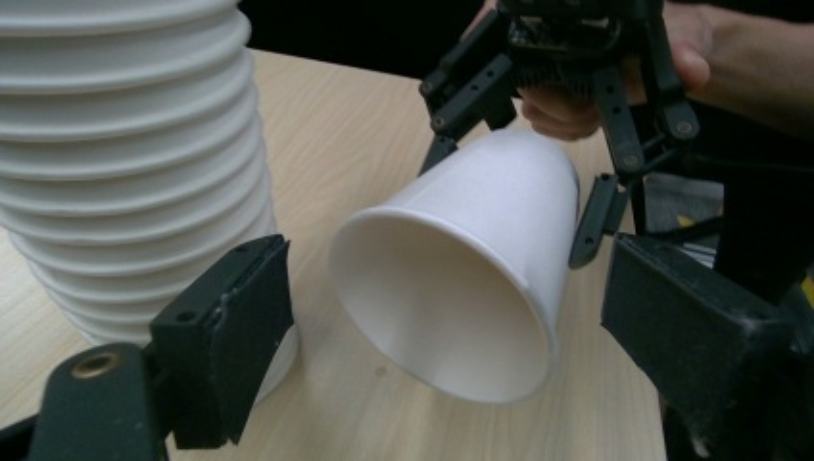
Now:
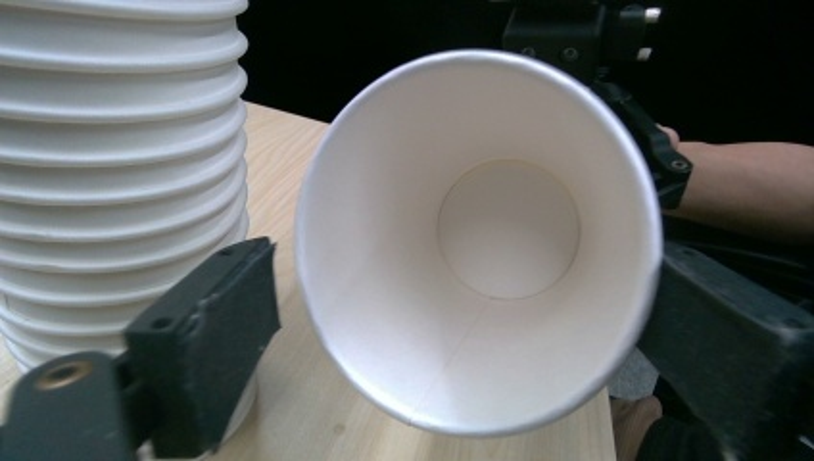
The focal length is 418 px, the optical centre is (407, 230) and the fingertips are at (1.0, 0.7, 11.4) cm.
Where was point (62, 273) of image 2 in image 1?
[98, 246]
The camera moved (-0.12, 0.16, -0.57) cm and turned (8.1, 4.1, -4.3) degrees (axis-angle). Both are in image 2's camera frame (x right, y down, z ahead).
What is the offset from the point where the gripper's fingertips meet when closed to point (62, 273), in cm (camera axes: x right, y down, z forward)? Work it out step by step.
Same point in image 1: (98, 246)
Lens distortion: small
Corrected for the turn = (98, 246) rotated by (-8.1, -4.1, 4.3) degrees = (42, 282)
Parallax in x = 42 - 62 = -20 px
Pixels from centre = 42 - 407 = -365 px
Depth = (focal length * move right - pixels from centre * move ahead) / parallax = (418 * (-0.12) - (-365) * (-0.57)) / (-20) = (-50.16 - 208.05) / (-20) = -258.21 / (-20) = 12.9 cm
Right of the camera ≈ -10.8 cm
Down from the camera ≈ 1.3 cm
Offset = (right, down, depth) - fingertips = (-10.8, 1.3, 12.9) - (1.0, 0.7, 11.4) = (-11.8, 0.6, 1.5) cm
Between the fingers? no
